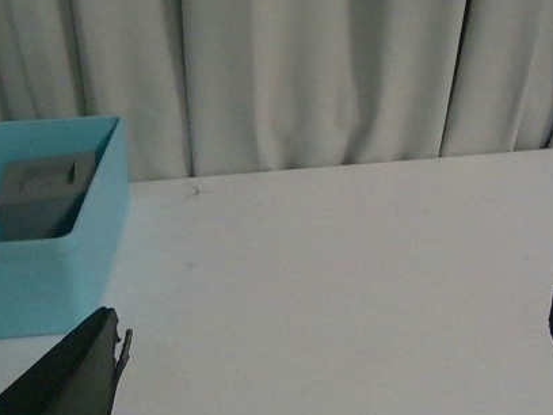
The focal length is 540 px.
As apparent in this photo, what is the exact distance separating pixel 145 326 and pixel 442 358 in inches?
9.86

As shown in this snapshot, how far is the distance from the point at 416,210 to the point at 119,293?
0.334 metres

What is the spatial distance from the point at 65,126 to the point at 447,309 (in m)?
0.440

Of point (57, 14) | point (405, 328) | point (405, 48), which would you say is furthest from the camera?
point (405, 48)

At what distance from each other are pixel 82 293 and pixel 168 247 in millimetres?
135

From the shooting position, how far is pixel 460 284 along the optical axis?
20.19 inches

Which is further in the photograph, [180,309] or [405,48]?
[405,48]

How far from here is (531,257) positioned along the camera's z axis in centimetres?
54.4

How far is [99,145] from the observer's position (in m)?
0.605

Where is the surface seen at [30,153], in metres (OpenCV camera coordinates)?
(-0.279, -0.061, 0.604)

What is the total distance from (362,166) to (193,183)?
0.219m

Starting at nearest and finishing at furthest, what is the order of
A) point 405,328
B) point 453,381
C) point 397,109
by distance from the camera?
point 453,381
point 405,328
point 397,109

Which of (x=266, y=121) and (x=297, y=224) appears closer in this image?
(x=297, y=224)

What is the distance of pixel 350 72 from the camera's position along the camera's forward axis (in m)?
0.640

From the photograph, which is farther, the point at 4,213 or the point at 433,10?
the point at 433,10

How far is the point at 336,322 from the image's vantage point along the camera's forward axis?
1.556ft

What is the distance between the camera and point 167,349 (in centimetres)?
45.0

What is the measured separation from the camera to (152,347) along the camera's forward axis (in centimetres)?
45.1

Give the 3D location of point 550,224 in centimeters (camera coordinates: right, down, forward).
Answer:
(29.8, 1.8, 58.9)

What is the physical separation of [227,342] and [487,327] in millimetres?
222

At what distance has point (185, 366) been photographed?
1.426ft

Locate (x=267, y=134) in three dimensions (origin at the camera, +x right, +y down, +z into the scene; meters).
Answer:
(-0.011, -0.090, 0.667)

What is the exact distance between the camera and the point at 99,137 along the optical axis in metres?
0.601
